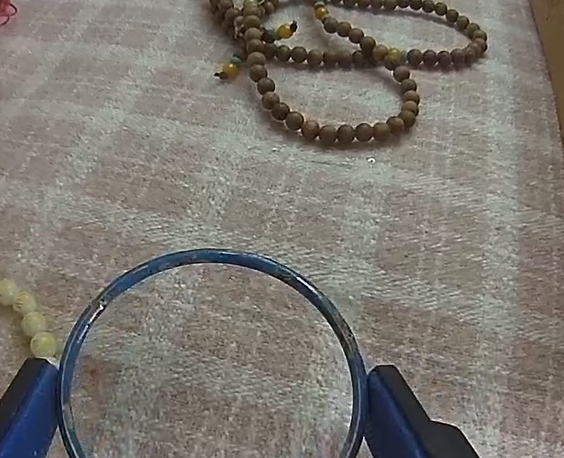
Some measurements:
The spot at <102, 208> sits 17 cm from the camera.
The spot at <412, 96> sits 20 cm from the camera.
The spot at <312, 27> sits 23 cm from the camera.
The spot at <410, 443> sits 9 cm from the camera.
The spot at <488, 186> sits 18 cm from the camera.
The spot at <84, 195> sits 17 cm from the camera.
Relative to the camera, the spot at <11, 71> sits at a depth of 20 cm.
